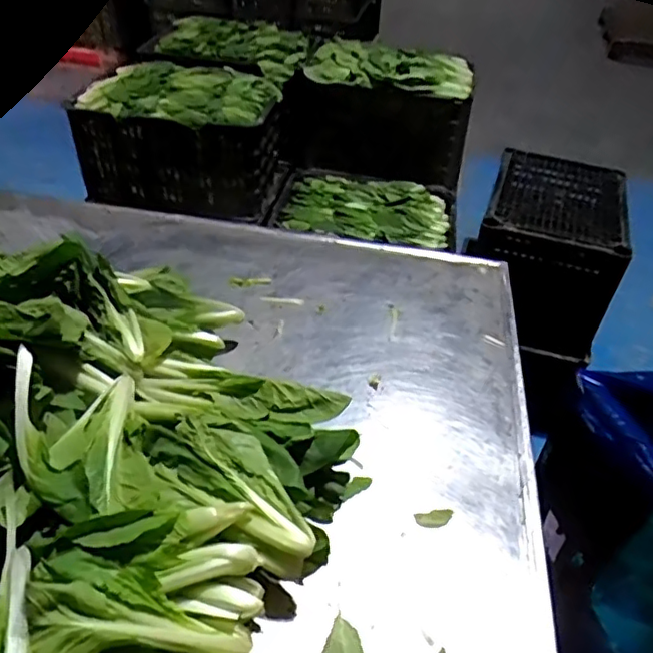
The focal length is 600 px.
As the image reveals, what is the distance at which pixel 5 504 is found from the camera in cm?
38.6

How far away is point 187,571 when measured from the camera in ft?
1.26

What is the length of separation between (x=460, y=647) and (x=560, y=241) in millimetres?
920

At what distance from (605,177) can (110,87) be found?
1115 millimetres

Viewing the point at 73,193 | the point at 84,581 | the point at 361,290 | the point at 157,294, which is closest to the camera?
the point at 84,581

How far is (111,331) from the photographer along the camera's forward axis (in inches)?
21.25

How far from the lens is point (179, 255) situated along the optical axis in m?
0.76

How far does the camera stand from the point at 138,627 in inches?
14.10

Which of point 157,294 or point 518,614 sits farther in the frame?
point 157,294

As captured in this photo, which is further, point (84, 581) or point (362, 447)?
point (362, 447)

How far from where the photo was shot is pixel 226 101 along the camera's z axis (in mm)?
1389

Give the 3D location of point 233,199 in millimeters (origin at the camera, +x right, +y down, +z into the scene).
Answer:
(-221, -303, 1439)

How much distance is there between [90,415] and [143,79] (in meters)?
1.14

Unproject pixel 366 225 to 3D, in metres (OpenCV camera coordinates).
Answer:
(0.093, -0.237, 1.415)

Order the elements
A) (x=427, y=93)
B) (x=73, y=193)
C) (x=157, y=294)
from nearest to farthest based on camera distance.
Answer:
(x=157, y=294) → (x=427, y=93) → (x=73, y=193)

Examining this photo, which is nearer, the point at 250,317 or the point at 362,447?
the point at 362,447

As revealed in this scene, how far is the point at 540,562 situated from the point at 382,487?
0.443 feet

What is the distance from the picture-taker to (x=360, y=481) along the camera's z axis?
0.51 m

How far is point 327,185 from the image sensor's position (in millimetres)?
1586

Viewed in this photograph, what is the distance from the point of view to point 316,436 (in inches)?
19.94

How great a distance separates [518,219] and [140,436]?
0.98 metres

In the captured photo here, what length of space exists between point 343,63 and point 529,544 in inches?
53.16

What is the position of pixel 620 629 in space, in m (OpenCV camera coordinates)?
(0.456, 0.469, 0.933)
